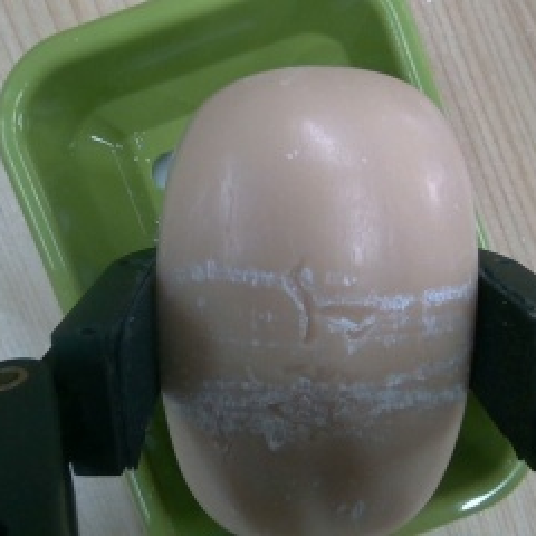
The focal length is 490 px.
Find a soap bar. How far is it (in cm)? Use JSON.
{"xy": [318, 269], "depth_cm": 7.1}
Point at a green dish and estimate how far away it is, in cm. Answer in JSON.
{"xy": [108, 88], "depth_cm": 11.2}
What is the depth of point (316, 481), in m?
0.079
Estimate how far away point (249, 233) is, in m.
0.072
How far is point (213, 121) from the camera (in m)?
0.077
